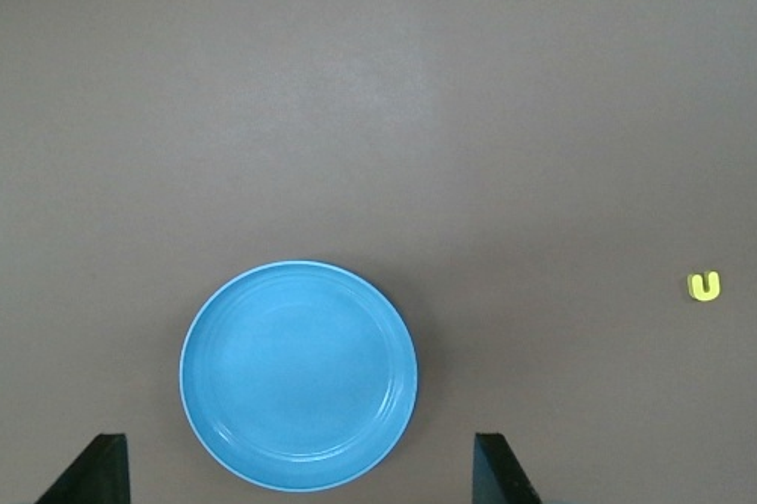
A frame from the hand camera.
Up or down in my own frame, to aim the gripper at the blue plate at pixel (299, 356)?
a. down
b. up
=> a
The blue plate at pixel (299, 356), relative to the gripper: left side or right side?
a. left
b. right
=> a
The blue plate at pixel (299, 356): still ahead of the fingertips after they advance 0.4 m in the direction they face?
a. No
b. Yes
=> a
